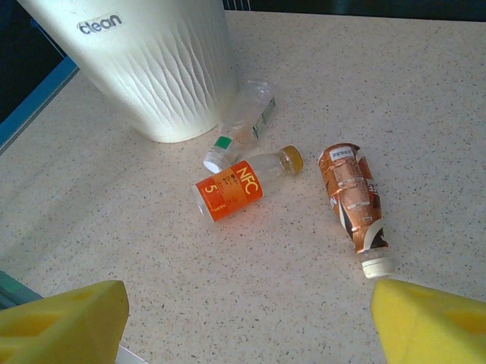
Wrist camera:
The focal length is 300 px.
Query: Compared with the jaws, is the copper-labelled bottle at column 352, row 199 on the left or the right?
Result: Right
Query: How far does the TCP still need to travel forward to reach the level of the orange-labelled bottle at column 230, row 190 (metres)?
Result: 0.272 metres
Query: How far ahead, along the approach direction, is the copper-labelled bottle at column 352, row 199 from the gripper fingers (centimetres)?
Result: 23.7 centimetres
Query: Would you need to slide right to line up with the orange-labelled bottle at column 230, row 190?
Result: No
